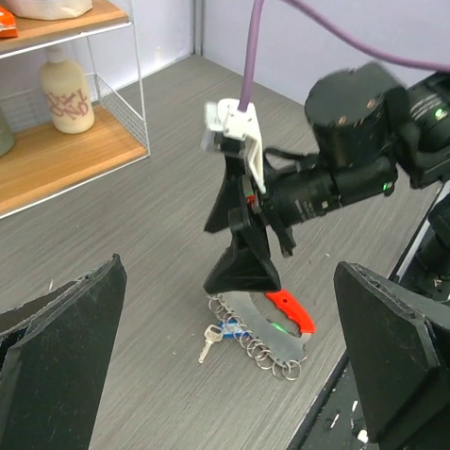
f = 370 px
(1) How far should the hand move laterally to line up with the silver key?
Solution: Left by 1.2 inches.
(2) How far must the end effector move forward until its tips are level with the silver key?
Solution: Approx. 4.8 inches.
